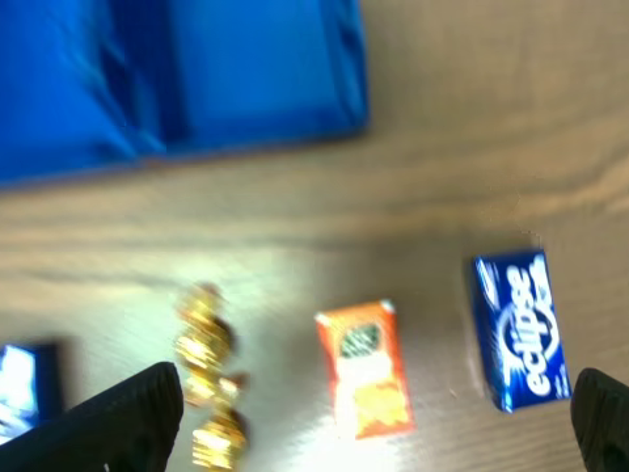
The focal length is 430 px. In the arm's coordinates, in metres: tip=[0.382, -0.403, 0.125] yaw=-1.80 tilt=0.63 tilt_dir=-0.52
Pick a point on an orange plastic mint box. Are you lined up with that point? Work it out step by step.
Orange plastic mint box: pixel (357, 328)
Going straight down, the gripper lands at: (334, 338)
Gap right in the image ≈ 0.011 m
Gap up in the image ≈ 0.006 m
Image right, in the arm's axes = (cos(yaw), sin(yaw)) = (cos(-1.80), sin(-1.80)) = (-0.227, -0.974)
Image up, in the arm's axes = (-sin(yaw), cos(yaw)) = (0.974, -0.227)
Move = gap right × image right + gap up × image up = 0.011 × (-0.227, -0.974) + 0.006 × (0.974, -0.227) = (0.003, -0.012) m
Target = tip + move = (0.382, -0.403) + (0.003, -0.012) = (0.385, -0.415) m
Distance to move = √(0.003² + (-0.012)²) = 0.012 m
Lined up (within 0.02 m)? 0.012 < 0.02, so yes
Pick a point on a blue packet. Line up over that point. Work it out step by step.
Blue packet: pixel (523, 359)
Going straight down, the gripper lands at: (334, 338)
Gap right in the image ≈ 0.094 m
Gap up in the image ≈ -0.009 m
Image right, in the arm's axes = (cos(yaw), sin(yaw)) = (cos(-1.80), sin(-1.80)) = (-0.227, -0.974)
Image up, in the arm's axes = (-sin(yaw), cos(yaw)) = (0.974, -0.227)
Move = gap right × image right + gap up × image up = 0.094 × (-0.227, -0.974) + (-0.009) × (0.974, -0.227) = (-0.030, -0.090) m
Target = tip + move = (0.382, -0.403) + (-0.030, -0.090) = (0.352, -0.493) m
Distance to move = √((-0.030)² + (-0.090)²) = 0.095 m
Lined up before the move (within 0.02 m)? 0.095 ≥ 0.02, so no
